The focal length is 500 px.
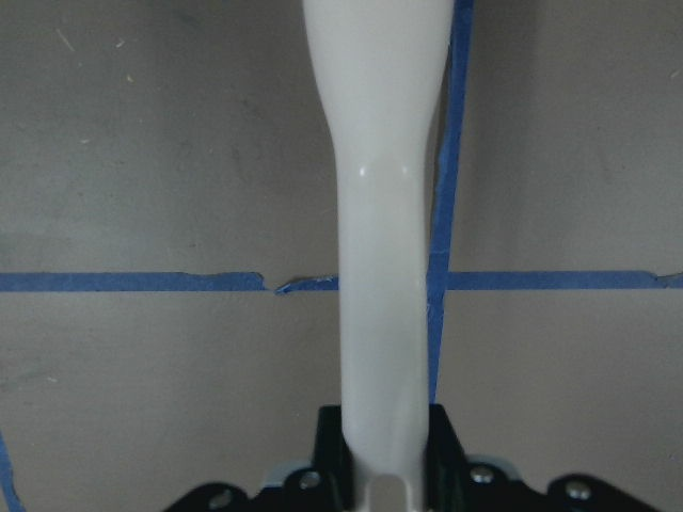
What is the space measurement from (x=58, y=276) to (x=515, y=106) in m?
0.221

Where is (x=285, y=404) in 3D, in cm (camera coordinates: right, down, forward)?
(-3.1, 7.9, 26.6)

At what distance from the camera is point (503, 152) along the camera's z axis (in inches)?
8.41

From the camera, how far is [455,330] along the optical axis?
0.249 metres

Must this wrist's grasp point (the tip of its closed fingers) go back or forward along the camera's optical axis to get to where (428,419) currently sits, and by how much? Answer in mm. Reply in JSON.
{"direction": "back", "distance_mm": 19}

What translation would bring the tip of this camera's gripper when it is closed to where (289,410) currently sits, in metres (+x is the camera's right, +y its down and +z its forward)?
(-0.041, 0.025, 0.107)

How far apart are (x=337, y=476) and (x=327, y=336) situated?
130 mm

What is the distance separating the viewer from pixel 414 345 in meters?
0.135

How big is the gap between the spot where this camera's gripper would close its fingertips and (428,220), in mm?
103

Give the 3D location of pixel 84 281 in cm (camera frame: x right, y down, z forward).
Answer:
(-12.3, 1.1, 23.6)

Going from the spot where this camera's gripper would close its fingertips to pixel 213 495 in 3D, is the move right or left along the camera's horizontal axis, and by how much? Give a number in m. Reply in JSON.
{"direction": "left", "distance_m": 0.039}

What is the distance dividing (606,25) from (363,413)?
6.99 inches

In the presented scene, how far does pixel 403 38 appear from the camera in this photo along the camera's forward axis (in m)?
0.125

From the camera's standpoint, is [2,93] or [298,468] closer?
[298,468]

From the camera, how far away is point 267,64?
19.9 centimetres

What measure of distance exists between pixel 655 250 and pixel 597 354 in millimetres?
61

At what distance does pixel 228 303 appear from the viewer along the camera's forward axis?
0.793ft

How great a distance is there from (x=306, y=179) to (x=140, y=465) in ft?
0.633

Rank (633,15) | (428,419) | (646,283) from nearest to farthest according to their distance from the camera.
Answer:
(428,419)
(633,15)
(646,283)

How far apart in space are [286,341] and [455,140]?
0.127 meters

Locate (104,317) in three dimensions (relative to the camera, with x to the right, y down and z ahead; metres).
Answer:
(-0.117, 0.029, 0.243)

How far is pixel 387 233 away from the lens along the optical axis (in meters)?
0.132

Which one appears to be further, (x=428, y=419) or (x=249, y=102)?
(x=249, y=102)

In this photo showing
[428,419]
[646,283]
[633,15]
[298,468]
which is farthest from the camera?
[646,283]

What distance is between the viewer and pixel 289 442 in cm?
27.7

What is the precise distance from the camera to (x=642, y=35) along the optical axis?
0.646 feet

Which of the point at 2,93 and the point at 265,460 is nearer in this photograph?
the point at 2,93
